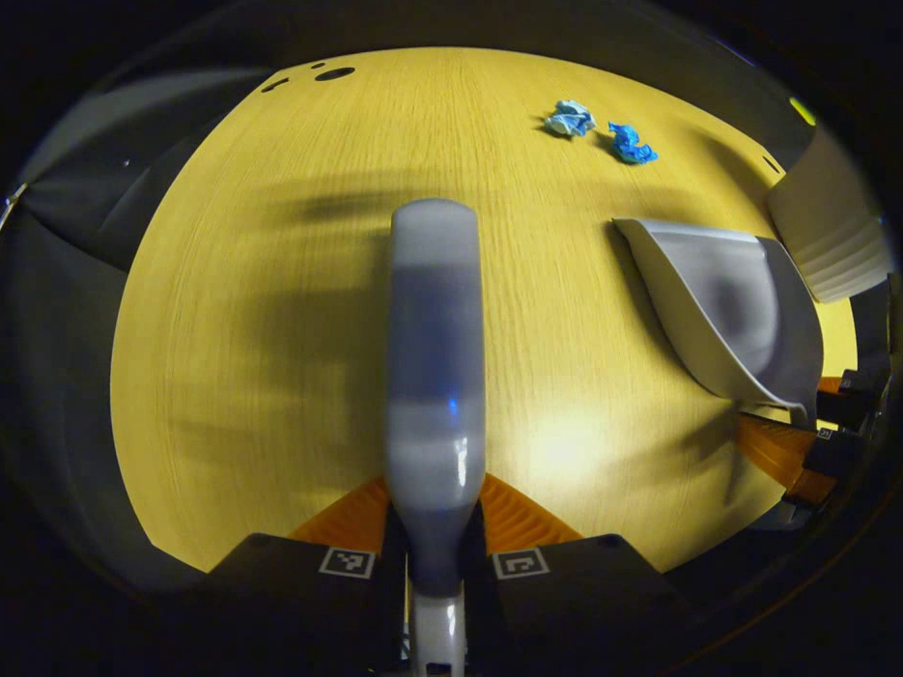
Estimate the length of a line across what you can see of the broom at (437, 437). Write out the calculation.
True size ≈ 3.6 cm
Opposite edges: (385, 437), (485, 437)
Size in the image = 485 − 385 = 100 px
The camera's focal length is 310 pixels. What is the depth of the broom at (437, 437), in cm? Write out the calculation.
Distance from the camera = focal length × true size / size in the image = 310 × 3.6 / 100 = 11.2 cm
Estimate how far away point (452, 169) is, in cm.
18.1
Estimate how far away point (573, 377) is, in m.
0.153
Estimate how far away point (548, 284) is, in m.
0.165
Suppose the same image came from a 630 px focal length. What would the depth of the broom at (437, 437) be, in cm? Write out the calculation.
Distance from the camera = focal length × true size / size in the image = 630 × 3.6 / 100 = 22.7 cm
